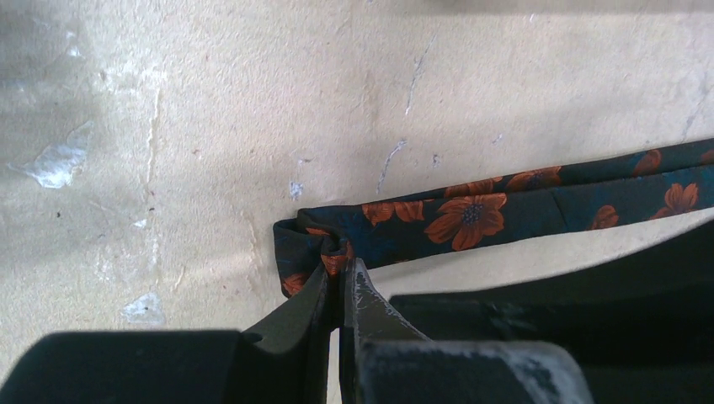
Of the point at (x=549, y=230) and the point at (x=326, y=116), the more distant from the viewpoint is the point at (x=549, y=230).
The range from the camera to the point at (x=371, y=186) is 175 mm.
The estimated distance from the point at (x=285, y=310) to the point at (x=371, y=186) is 93 mm.
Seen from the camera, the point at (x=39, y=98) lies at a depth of 122 mm.
